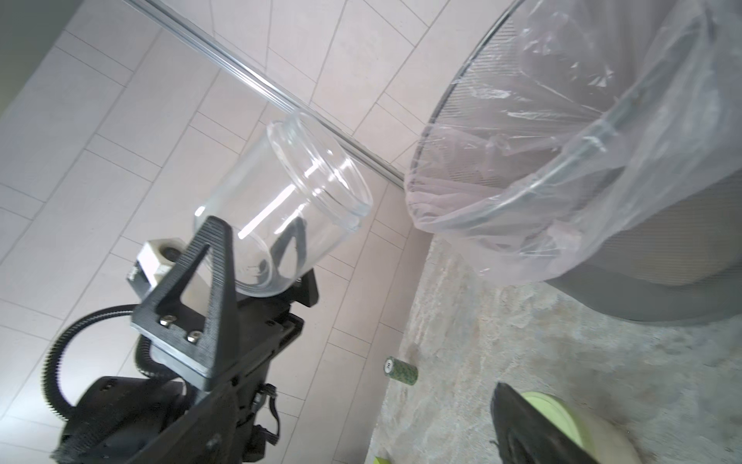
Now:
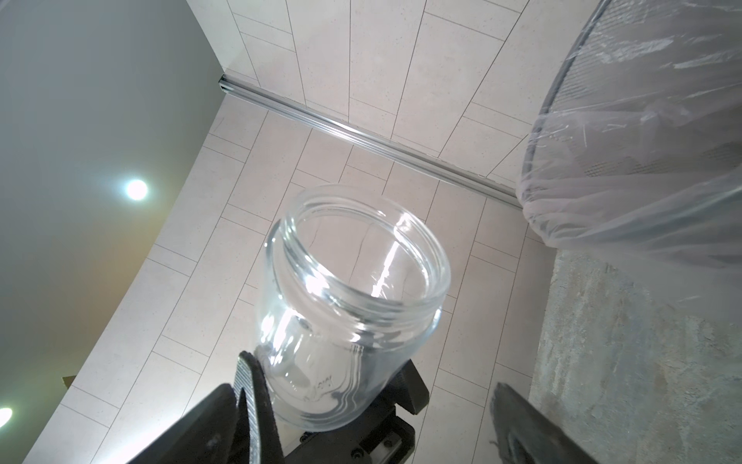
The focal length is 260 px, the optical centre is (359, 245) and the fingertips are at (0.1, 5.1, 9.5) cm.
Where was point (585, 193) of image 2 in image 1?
[446, 192]
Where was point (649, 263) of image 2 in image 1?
[467, 245]
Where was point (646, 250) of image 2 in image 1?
[465, 236]
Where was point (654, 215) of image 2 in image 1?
[467, 213]
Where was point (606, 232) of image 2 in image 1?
[446, 222]
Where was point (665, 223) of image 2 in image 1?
[472, 219]
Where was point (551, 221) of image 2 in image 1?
[420, 209]
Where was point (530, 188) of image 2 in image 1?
[413, 181]
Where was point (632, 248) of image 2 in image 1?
[458, 234]
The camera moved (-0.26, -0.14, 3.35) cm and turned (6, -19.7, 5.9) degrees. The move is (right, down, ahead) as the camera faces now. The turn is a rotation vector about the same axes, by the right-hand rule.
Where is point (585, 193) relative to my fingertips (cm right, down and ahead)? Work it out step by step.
In image 1: (446, 192)
Lens distortion: small
With the camera's turn undone = (446, 192) rotated by (-6, 19.7, -5.9) degrees = (554, 197)
Shift in x = 554 - 585 = -31 px
Pixels from centre = 554 - 359 = 195 px
Depth = (focal length * move right - pixels from centre * move ahead) / shift = (260 * (-0.26) - 195 * 3.35) / (-31) = (-67.6 - 653.25) / (-31) = -720.85 / (-31) = 23.3 cm
Right of the camera ≈ 20.4 cm
Down from the camera ≈ -4.4 cm
From the fingertips = (right, down, depth) - fingertips = (20.4, -4.4, 23.3) - (0.1, 5.1, 9.5) = (20.3, -9.5, 13.8) cm
Between the fingers? no
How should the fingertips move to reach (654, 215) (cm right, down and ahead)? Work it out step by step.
In image 1: (467, 213)
Lens distortion: small
With the camera's turn undone = (467, 213) rotated by (-6, 19.7, -5.9) degrees = (589, 217)
Shift in x = 589 - 654 = -65 px
Pixels from centre = 589 - 359 = 230 px
Depth = (focal length * move right - pixels from centre * move ahead) / shift = (260 * (-0.26) - 230 * 3.35) / (-65) = (-67.6 - 770.5) / (-65) = -838.1 / (-65) = 12.9 cm
Right of the camera = (x - centre x) * depth / focal length = (654 - 359) * 12.9 / 260 = 14.6 cm
Down from the camera = (y - centre y) * depth / focal length = (215 - 245) * 12.9 / 260 = -1.5 cm
From the fingertips = (right, down, depth) - fingertips = (14.6, -1.5, 12.9) - (0.1, 5.1, 9.5) = (14.5, -6.6, 3.4) cm
Between the fingers? no
